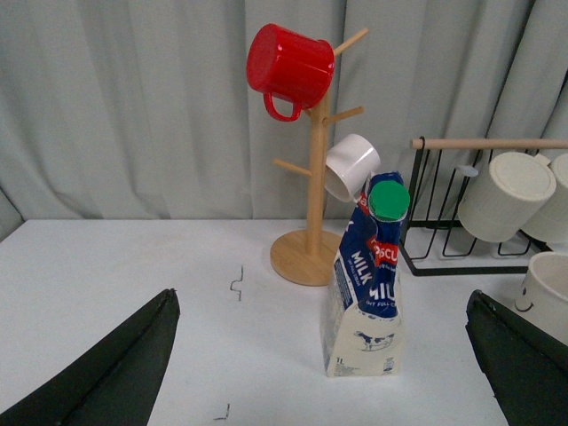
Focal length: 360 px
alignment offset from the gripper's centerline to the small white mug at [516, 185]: 26.0 cm to the right and 10.1 cm down.
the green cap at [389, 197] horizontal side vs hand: Right.
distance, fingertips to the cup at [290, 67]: 29.5 cm.
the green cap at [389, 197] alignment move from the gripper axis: 7.0 cm to the right and 5.0 cm down.
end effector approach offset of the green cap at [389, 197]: 16.1 cm.
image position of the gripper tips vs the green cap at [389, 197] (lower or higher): Lower.
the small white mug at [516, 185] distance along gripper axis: 29.3 cm.
